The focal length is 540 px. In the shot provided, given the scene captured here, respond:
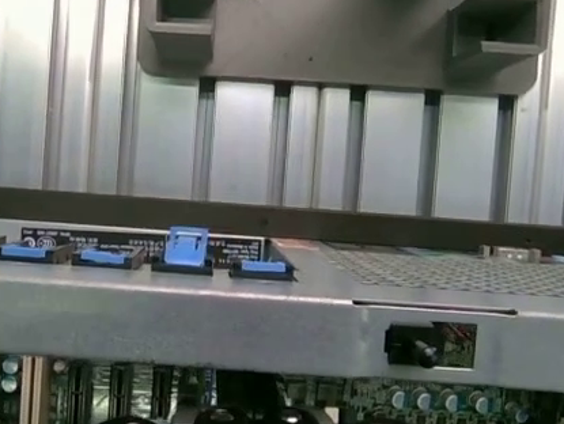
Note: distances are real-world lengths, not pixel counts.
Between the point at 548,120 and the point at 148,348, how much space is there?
0.266m

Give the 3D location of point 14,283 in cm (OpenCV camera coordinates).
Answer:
(-5.7, 1.5, 10.9)

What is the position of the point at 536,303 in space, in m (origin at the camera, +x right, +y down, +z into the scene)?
(0.061, 0.022, 0.136)

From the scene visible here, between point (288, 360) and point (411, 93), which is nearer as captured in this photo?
point (288, 360)

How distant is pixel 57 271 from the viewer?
0.398 feet

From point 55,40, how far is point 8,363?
16.7 centimetres

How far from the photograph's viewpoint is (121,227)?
0.263m

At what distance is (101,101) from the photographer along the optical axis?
0.272 m

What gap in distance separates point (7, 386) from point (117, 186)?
112 mm

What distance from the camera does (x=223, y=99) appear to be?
0.280 m

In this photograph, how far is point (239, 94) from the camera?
11.06 inches

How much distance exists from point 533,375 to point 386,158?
181 millimetres

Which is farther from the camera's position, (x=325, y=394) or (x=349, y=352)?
(x=325, y=394)

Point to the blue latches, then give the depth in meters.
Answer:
(184,248), 0.147 meters

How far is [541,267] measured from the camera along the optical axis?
0.234 m

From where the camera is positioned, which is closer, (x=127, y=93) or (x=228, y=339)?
(x=228, y=339)

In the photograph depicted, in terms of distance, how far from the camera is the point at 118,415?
259mm

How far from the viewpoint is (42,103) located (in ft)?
0.881
